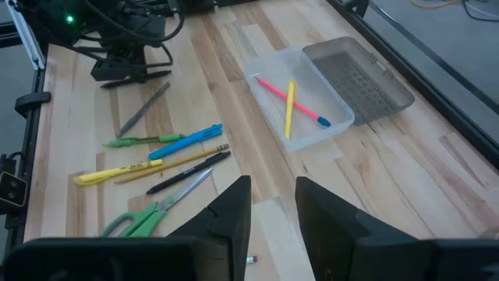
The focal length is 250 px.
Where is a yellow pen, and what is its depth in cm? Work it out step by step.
Position in the image: (87, 179)
Edge pixels: (75, 182), (162, 162)
Size in pixels = √((162 - 75)² + (182 - 162)²) = 89 px
Physical size ≈ 13.6 cm
Depth = focal length · physical size / size in pixels = 250 · 13.6 / 89 = 38.2 cm
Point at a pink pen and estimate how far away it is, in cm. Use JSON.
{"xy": [323, 121], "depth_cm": 45.3}
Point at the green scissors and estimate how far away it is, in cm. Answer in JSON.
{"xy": [144, 218], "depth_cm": 36.3}
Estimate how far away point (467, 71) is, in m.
1.93
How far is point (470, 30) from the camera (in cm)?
222.1
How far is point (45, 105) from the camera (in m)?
0.49
